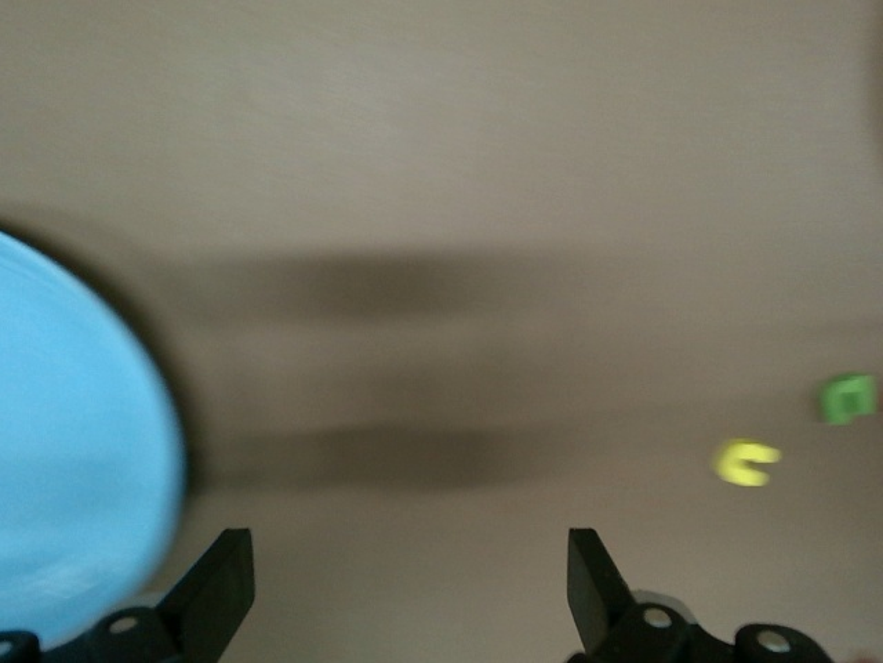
### What's the offset between my fingertips and the blue plate at (90, 431), per axis of my own frame?
144 millimeters to the left; 16 millimeters up; 67 millimeters forward

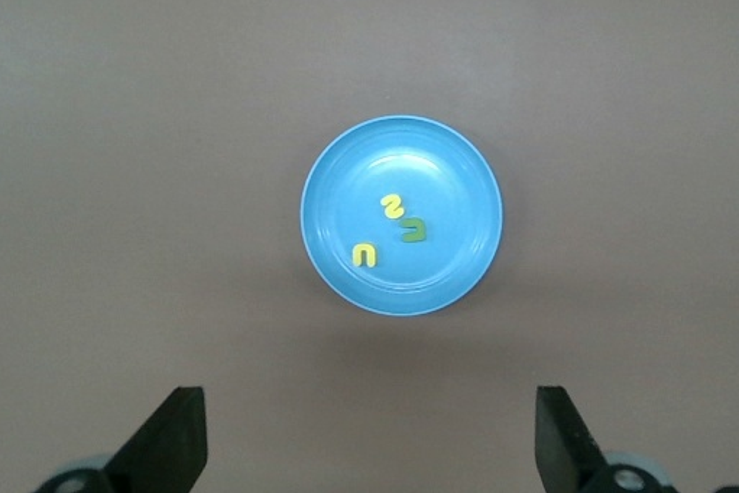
### What's the offset between my fingertips and the blue plate at (401, 206), per axis of my own frame?
3 millimeters to the right; 8 millimeters up; 403 millimeters forward

